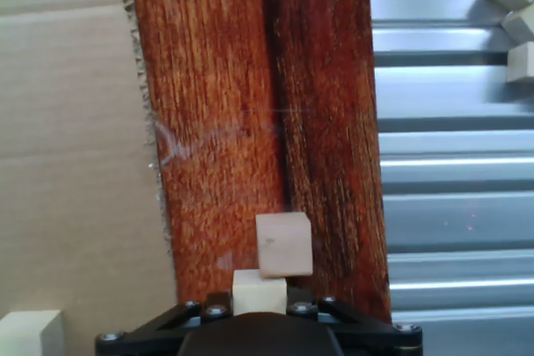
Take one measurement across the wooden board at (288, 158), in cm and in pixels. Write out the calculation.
True span ≈ 13.1 cm
Edge pixels: (161, 167), (376, 152)
Apparent span = √((376 − 161)² + (167 − 152)²) = 216 px
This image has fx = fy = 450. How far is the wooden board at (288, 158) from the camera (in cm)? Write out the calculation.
Depth = focal length × true span ÷ apparent span = 450 × 13.1 ÷ 216 = 27.3 cm
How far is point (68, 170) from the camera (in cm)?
25.8
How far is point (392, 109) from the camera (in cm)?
27.2
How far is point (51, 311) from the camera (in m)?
0.264
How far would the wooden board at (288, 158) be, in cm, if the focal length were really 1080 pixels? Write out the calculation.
Depth = focal length × true span ÷ apparent span = 1080 × 13.1 ÷ 216 = 65.5 cm
